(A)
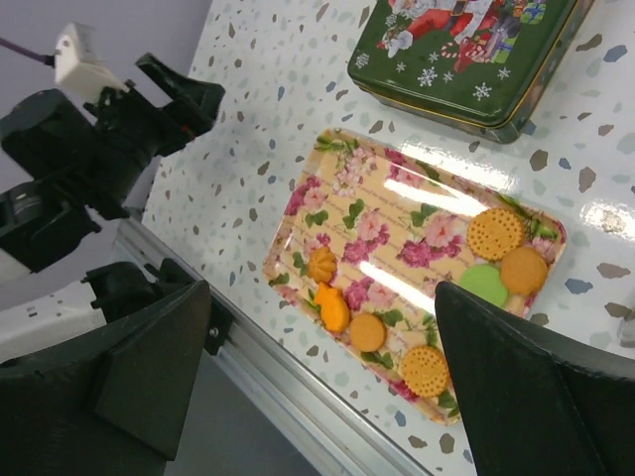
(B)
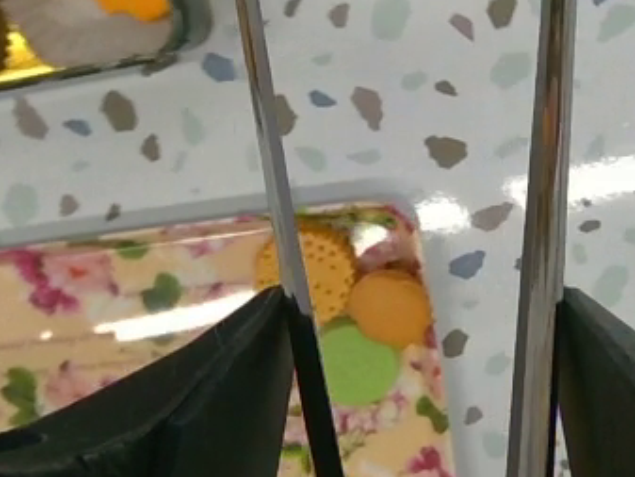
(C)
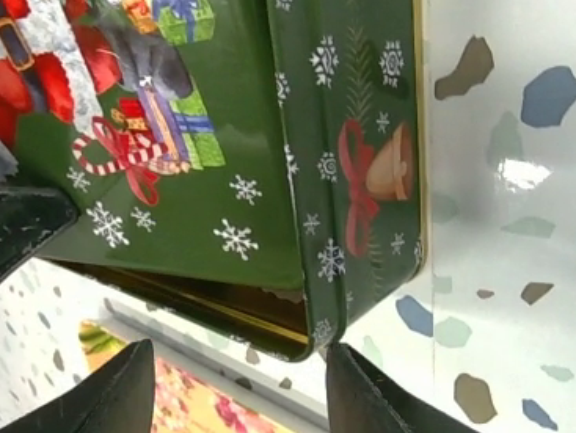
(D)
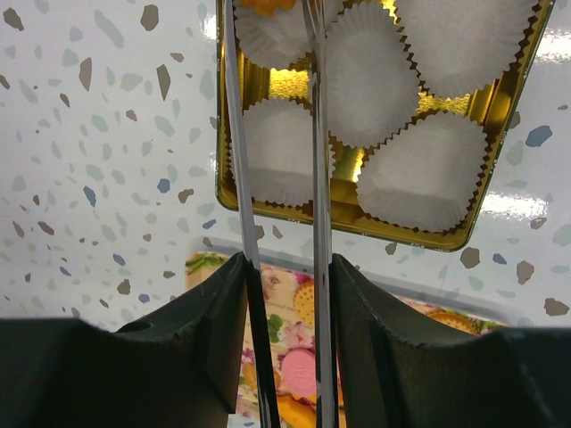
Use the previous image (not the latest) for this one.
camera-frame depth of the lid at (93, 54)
15.8 cm
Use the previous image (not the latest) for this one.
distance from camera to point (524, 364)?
18.3 cm
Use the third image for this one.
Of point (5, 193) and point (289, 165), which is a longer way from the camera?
Point (5, 193)
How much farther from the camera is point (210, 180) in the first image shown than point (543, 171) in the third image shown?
46.5 cm
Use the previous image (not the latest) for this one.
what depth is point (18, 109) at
18.8 cm
